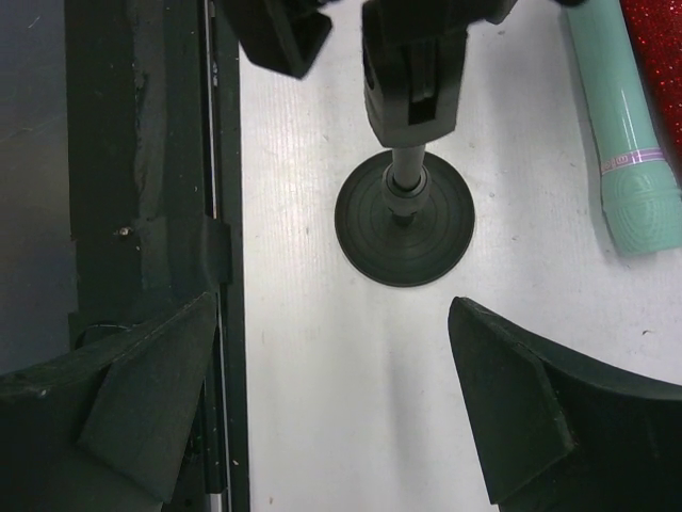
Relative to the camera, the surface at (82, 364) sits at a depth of 3 inches.
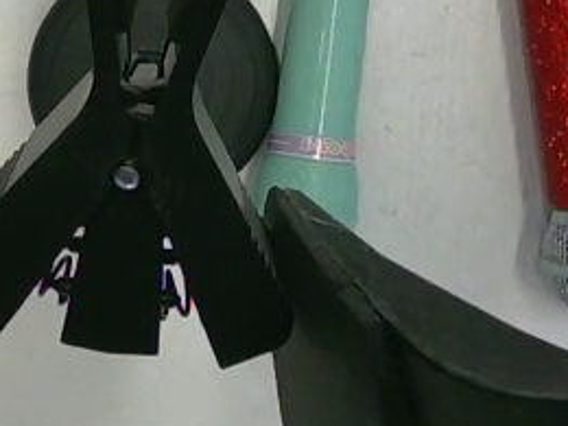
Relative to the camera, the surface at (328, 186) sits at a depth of 14 inches.
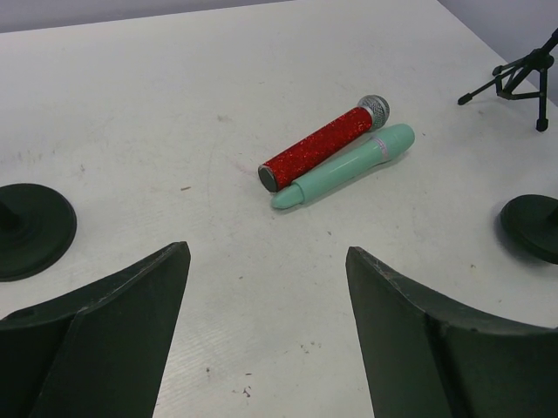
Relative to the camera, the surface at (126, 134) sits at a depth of 18 inches.
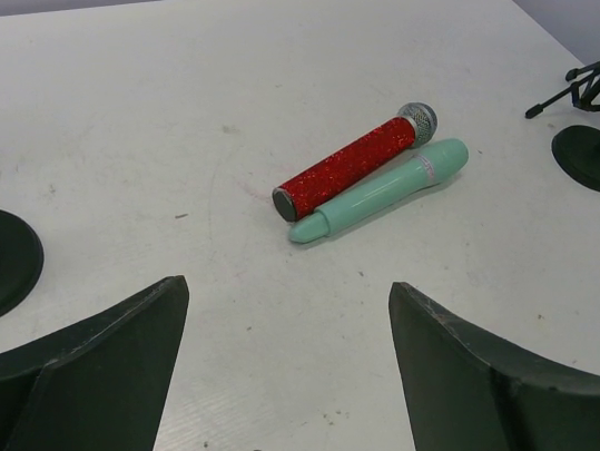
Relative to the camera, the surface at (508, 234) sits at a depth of 19 inches.
